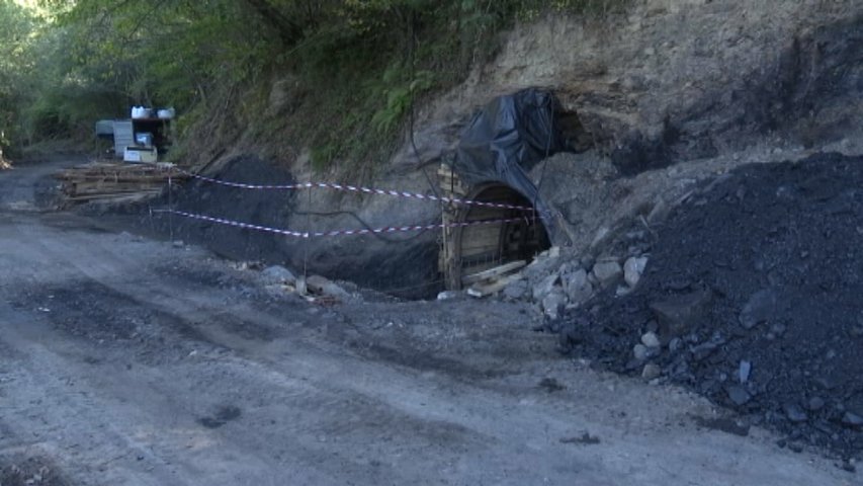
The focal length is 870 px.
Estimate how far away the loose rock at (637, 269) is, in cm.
896.9
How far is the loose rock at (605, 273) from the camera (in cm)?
938.3
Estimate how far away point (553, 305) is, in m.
9.82
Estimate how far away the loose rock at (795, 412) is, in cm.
630.1
